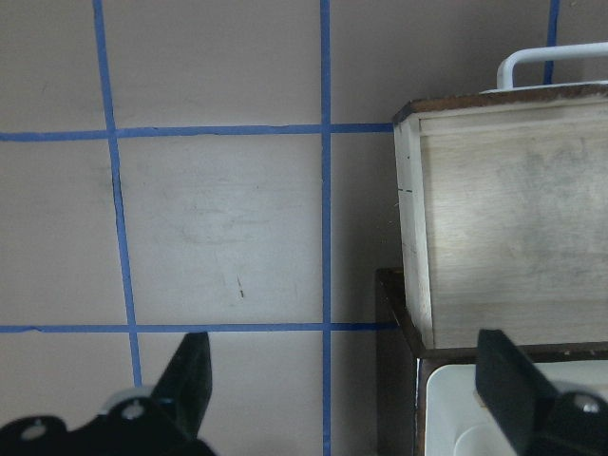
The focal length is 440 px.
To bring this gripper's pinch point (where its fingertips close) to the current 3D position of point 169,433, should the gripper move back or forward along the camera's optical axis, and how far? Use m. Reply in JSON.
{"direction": "back", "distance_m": 0.070}

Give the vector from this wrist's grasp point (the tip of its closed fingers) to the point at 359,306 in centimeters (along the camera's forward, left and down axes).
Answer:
(37.5, -4.6, 5.7)

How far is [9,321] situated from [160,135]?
0.30 metres

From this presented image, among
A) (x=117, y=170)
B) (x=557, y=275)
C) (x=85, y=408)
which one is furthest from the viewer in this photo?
(x=85, y=408)

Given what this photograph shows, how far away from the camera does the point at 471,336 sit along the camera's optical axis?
15.71 inches

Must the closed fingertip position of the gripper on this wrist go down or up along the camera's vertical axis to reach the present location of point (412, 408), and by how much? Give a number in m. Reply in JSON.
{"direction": "down", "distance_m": 0.099}

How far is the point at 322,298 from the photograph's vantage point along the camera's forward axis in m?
0.53

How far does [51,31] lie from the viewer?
0.47m

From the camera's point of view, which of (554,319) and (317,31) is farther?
(317,31)

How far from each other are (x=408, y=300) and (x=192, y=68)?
0.33 meters

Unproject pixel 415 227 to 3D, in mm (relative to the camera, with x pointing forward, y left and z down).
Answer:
(343, -80, 1)

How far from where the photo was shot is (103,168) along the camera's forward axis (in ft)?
1.65

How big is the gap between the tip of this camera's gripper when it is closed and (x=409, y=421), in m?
0.23

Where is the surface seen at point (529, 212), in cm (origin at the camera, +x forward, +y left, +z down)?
(38.8, -19.1, -1.3)

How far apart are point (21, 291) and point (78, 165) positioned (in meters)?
0.17

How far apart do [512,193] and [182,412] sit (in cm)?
35.1

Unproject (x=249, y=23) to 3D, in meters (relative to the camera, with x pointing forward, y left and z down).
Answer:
(0.469, 0.066, -0.215)

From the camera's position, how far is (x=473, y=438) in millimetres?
253

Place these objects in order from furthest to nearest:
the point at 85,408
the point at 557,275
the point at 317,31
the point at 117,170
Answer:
the point at 85,408
the point at 117,170
the point at 317,31
the point at 557,275

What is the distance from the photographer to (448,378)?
30.7 cm

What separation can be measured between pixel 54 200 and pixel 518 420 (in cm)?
53.5

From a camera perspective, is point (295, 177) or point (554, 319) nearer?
point (554, 319)

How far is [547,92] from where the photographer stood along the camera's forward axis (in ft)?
1.03

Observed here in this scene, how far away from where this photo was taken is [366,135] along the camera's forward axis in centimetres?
49.2

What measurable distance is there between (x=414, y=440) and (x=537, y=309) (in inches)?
6.41

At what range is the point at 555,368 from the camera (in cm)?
30.7
